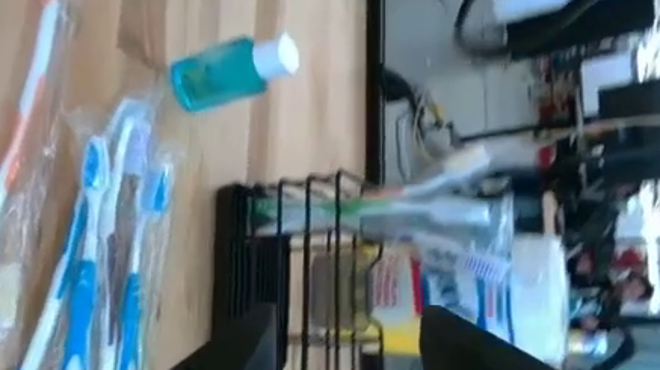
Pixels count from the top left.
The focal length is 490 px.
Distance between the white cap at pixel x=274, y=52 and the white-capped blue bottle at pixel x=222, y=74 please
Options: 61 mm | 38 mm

38 mm

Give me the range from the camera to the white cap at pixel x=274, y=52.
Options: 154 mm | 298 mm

298 mm

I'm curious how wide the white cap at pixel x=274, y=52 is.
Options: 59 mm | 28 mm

28 mm

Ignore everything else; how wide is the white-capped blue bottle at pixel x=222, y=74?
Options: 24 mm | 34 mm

34 mm

